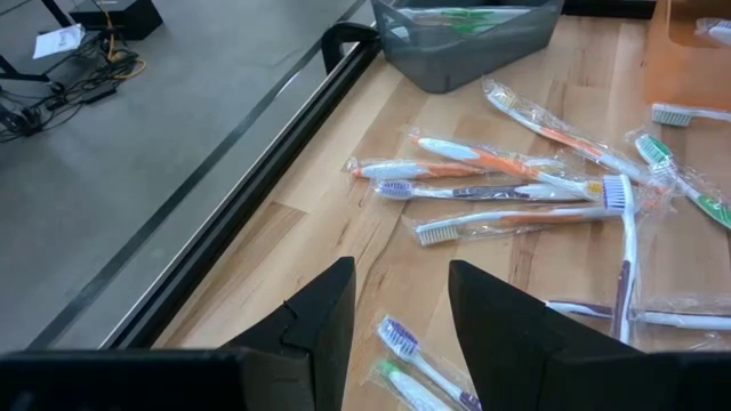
* **depth of the surface at (515, 178) (metres):** 0.309
* **the surface at (7, 147) or the surface at (398, 200) farther away:** surface at (7, 147)
* **the surface at (189, 370) vs the surface at (128, 241) closest:** surface at (189, 370)
* **the surface at (237, 74)-the surface at (362, 335) closer to camera:** surface at (362, 335)
* **real distance the surface at (515, 178) to the surface at (362, 335) (metres):** 0.178
* **the surface at (398, 200) / the surface at (128, 241) distance (metres):** 1.567
